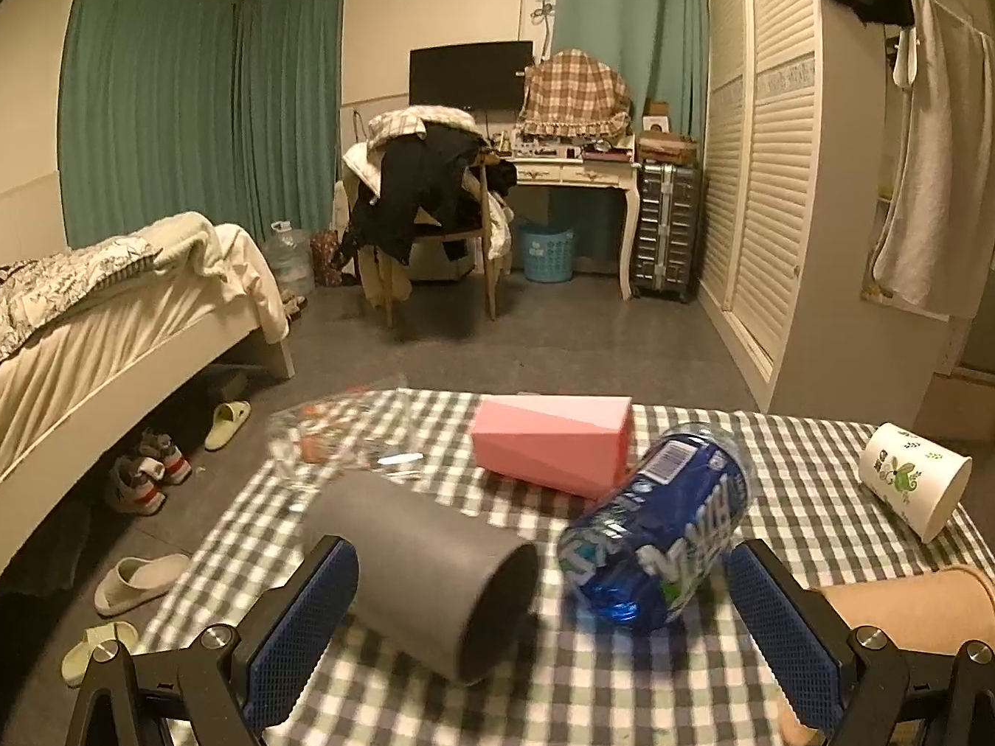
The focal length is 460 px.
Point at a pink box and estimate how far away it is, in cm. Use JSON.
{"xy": [568, 444], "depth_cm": 26.5}
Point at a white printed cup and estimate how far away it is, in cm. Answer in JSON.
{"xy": [920, 478], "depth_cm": 23.1}
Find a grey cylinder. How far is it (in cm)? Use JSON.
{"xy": [445, 584], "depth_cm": 15.6}
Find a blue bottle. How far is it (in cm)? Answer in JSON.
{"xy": [638, 554], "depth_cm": 17.5}
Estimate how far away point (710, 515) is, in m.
0.20
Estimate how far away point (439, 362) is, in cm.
162.0
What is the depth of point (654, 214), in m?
2.02
